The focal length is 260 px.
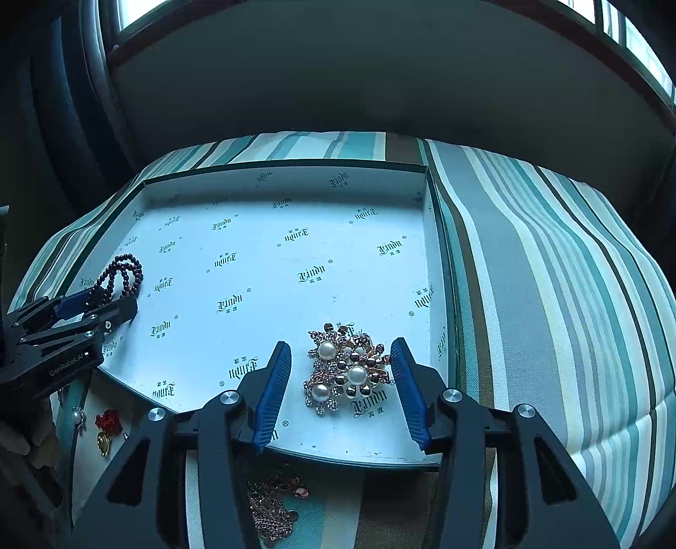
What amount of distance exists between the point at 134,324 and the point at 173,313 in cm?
4.2

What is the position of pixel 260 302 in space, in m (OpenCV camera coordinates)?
(-0.053, 0.013, 0.164)

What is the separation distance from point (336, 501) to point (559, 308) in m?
0.20

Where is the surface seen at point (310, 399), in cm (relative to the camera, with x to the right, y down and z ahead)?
(-1.5, 6.0, 12.4)

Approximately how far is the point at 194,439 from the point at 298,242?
157 millimetres

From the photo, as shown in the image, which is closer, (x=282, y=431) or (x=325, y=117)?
(x=282, y=431)

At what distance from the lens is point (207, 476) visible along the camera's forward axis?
4.3 cm

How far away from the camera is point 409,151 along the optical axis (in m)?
0.32

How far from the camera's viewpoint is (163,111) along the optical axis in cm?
51.8

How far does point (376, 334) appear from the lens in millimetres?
147

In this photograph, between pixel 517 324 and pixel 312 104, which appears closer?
pixel 517 324

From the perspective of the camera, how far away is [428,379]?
8.7cm

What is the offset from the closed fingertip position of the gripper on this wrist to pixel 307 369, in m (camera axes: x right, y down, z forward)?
(-0.019, 0.011, 0.006)

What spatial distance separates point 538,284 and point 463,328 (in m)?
0.09

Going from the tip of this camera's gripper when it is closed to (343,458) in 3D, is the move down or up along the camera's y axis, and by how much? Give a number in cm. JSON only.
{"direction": "down", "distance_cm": 4.9}

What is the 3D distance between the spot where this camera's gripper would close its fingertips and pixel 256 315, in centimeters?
6.4

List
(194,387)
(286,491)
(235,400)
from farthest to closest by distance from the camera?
(194,387)
(286,491)
(235,400)

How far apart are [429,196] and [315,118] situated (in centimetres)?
52.5

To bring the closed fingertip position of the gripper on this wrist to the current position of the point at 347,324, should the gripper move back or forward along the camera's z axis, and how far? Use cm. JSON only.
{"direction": "forward", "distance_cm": 2.2}

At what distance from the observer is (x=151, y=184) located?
0.24m

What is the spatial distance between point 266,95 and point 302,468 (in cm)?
71.6

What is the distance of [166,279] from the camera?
0.18 metres

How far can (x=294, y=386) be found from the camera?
0.13 meters

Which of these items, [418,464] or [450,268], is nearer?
[418,464]

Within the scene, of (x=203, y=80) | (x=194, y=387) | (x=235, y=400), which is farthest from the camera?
(x=203, y=80)

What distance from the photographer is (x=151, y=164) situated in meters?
0.41

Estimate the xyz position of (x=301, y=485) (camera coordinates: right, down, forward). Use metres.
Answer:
(-0.019, 0.099, 0.097)
